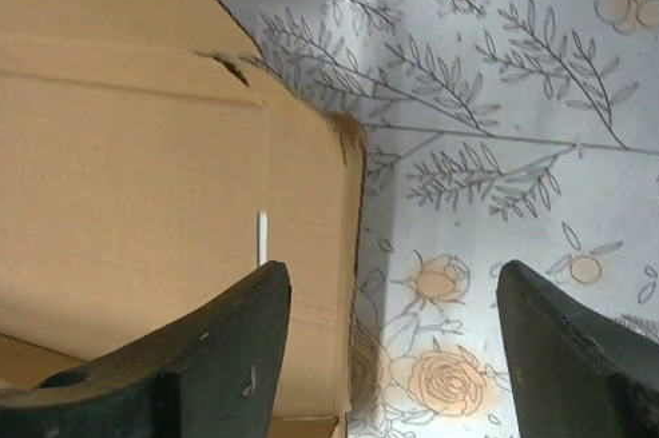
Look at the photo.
The box located at x=100, y=163 lies roughly 14.4 centimetres from the fingertips.
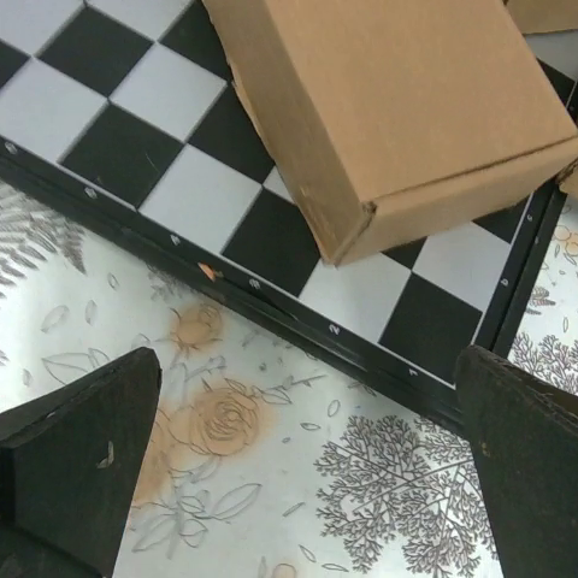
The chessboard located at x=72, y=90 lies roughly 15.3 centimetres from the fingertips.
